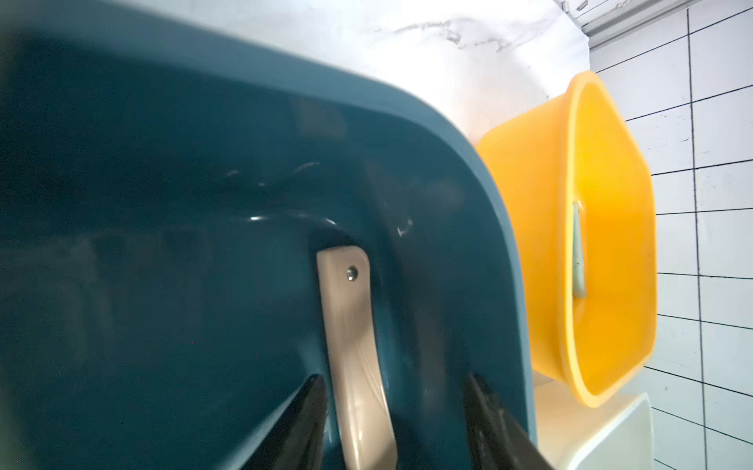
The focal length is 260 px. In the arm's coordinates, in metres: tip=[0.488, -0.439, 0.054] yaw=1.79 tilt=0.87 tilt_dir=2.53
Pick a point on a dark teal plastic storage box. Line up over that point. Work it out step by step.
Dark teal plastic storage box: at (160, 296)
Spot straight below the gripper: (372, 375)
Gap right in the image: about -0.064 m
Gap up in the image: about 0.033 m
Image right, in the arm's axes = (cos(yaw), sin(yaw)) = (cos(1.79), sin(1.79)) = (-0.217, 0.976)
Image up, in the arm's axes = (-sin(yaw), cos(yaw)) = (-0.976, -0.217)
Move = gap right * image right + gap up * image up = -0.064 * (-0.217, 0.976) + 0.033 * (-0.976, -0.217) = (-0.018, -0.070) m
Target = tip + move = (0.488, -0.439) + (-0.018, -0.070) = (0.470, -0.509) m
Length of the move = sqrt((-0.018)^2 + (-0.070)^2) = 0.072 m
Lined up before the move (within 0.02 m)? 0.072 >= 0.02, so no
